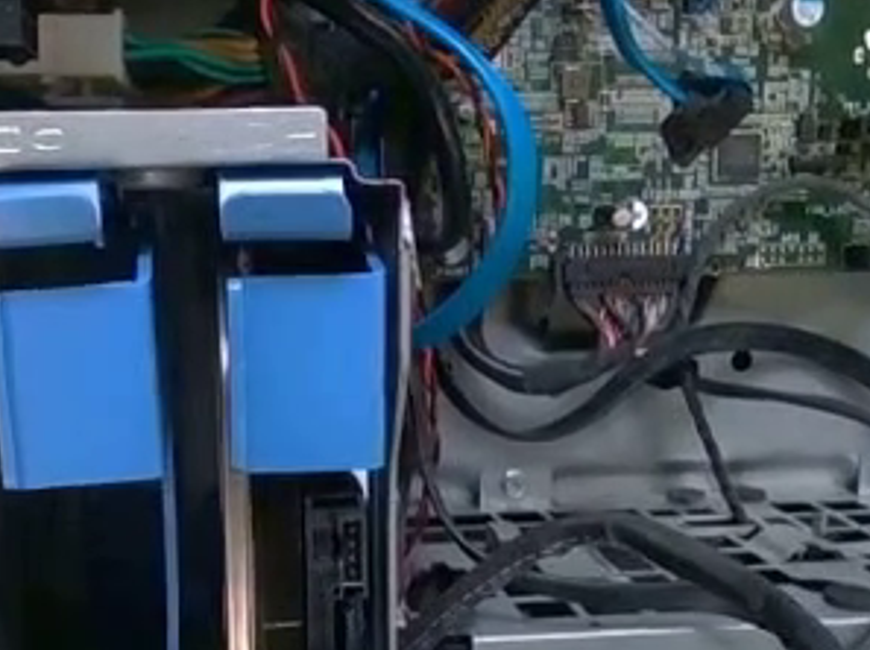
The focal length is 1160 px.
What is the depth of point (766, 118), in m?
0.284
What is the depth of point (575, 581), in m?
0.245
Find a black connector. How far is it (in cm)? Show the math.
Pixel: (719, 103)
Edge pixels: (665, 148), (733, 80)
Size in pixels = √((733 − 665)² + (148 − 80)²) = 96 px
Physical size ≈ 2.2 cm
Distance from the camera = focal length × physical size ÷ size in pixels = 1160 × 2.2 ÷ 96 = 26.6 cm
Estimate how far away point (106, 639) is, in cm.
28.0
